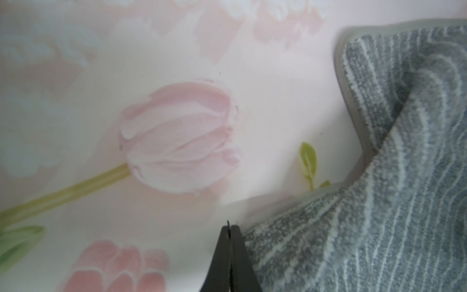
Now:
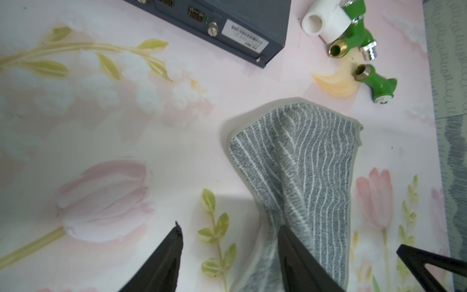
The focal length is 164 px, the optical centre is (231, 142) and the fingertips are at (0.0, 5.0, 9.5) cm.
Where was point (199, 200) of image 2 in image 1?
[296, 157]
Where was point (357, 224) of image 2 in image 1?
out of view
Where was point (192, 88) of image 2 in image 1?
out of view
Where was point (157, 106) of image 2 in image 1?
[248, 11]
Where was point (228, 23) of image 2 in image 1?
out of view
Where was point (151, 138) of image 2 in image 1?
[237, 55]
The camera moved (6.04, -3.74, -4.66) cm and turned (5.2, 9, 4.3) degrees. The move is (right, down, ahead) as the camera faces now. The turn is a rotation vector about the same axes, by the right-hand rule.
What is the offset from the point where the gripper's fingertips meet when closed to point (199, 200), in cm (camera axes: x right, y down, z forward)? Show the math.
In image 1: (296, 157)
Lens distortion: small
Corrected for the turn = (296, 157) rotated by (-5.2, -9, -4.3) degrees = (270, 167)
Disparity in x = 270 − 199 = 71 px
Pixels from centre = 270 − 231 = 39 px
Depth = (focal length × move right − pixels from centre × move ahead) ÷ disparity = (164 × 6.04 − 39 × (-4.66)) ÷ 71 = (990.56 − (-181.74)) ÷ 71 = 1172.3 ÷ 71 = 16.5 cm
Right of the camera ≈ -3.2 cm
Down from the camera ≈ 5.4 cm
Offset = (right, down, depth) − fingertips = (-3.2, 5.4, 16.5) − (0.0, 5.0, 9.5) = (-3.2, 0.4, 7.0) cm
Would the fingertips close on that exact spot? no
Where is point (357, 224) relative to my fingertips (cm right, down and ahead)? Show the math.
In image 1: out of view, so can't triangulate
Depth ≈ 24.3 cm
Right of the camera ≈ 18.9 cm
Down from the camera ≈ 11.5 cm
Offset = (right, down, depth) − fingertips = (18.9, 11.5, 24.3) − (0.0, 5.0, 9.5) = (18.9, 6.5, 14.8) cm
Would the fingertips close on that exact spot? no
